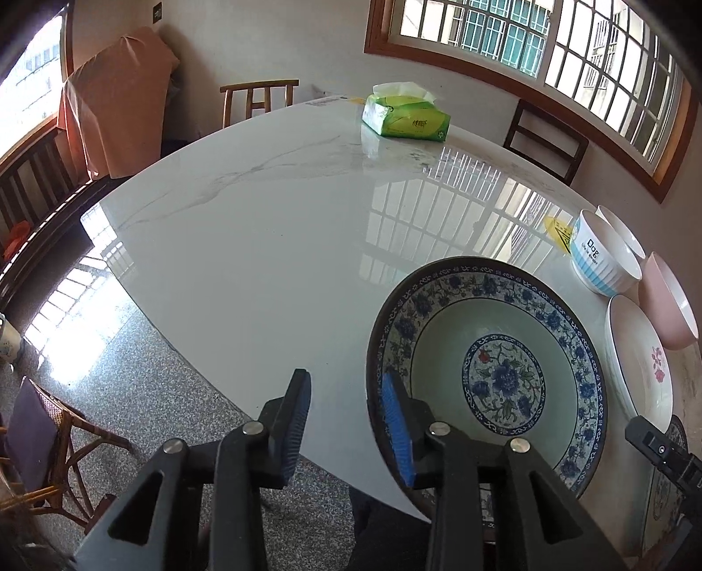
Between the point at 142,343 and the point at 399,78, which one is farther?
the point at 399,78

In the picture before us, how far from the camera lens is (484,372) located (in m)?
0.155

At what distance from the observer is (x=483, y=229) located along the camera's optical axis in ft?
0.864

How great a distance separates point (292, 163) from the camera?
1.011ft

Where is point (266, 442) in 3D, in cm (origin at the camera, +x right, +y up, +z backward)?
(-2.5, -4.6, -6.8)

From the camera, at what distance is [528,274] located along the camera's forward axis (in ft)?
0.626

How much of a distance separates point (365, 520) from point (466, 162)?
0.535 m

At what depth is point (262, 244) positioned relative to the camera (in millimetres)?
212

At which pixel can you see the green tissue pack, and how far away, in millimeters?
[405,116], 376 millimeters

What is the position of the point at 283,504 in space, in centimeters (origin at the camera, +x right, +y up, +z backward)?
(-19.2, -61.8, -56.6)

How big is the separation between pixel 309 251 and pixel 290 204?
0.231ft

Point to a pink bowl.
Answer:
(668, 303)

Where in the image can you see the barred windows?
(527, 38)

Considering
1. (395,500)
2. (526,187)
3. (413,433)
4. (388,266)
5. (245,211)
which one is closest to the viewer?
(413,433)

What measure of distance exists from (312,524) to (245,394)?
2.384 ft

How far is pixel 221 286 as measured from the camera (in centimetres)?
18.2

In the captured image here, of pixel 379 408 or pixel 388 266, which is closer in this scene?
pixel 379 408

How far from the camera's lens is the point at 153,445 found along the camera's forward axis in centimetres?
59.5

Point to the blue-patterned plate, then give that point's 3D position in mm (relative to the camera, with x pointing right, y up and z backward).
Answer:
(504,378), at (103, -60, -153)

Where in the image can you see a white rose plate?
(637, 365)

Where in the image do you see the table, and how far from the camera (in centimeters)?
[261,229], 22.4 centimeters

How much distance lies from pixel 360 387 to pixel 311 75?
145.6 centimetres

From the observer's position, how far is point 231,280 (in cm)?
18.6
